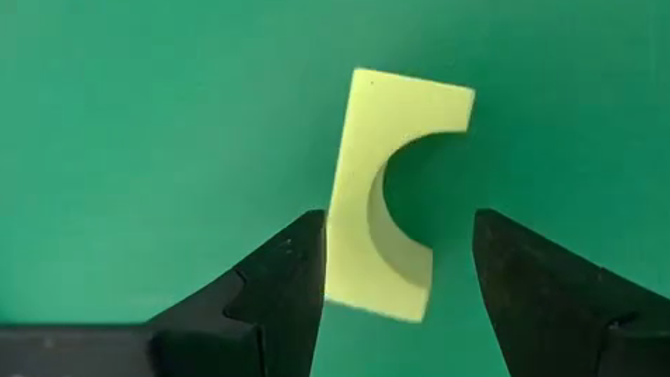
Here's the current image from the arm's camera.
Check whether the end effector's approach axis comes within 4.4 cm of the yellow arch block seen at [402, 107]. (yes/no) Yes.
